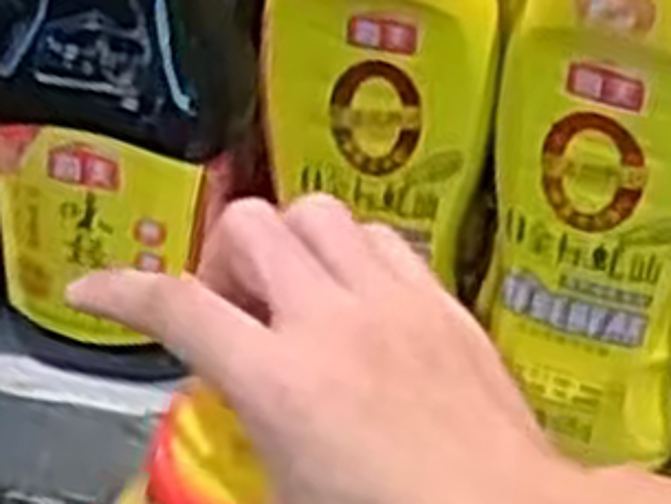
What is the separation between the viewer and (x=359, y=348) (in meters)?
0.432

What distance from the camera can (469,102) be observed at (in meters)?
0.558

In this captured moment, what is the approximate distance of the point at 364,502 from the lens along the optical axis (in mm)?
411

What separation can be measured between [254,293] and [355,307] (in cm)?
3.0

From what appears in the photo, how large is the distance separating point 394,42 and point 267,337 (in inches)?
5.87

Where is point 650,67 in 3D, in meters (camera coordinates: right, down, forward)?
(0.097, -0.057, 0.518)

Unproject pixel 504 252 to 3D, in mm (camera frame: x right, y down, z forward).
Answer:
(58, 0, 574)

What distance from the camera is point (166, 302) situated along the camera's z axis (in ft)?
1.475

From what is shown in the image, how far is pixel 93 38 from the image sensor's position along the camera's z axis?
0.577 meters

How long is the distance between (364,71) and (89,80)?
9.3 cm

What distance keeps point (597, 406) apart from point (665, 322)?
0.038 meters

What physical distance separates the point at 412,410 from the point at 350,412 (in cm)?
1.7

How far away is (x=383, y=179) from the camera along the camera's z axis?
0.570 m

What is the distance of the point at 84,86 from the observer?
575 mm

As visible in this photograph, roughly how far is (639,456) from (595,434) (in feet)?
0.066

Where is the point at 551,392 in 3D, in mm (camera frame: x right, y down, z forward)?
(75, 49, 577)

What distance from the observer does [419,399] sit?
426 mm

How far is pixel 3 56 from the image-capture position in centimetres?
61.5
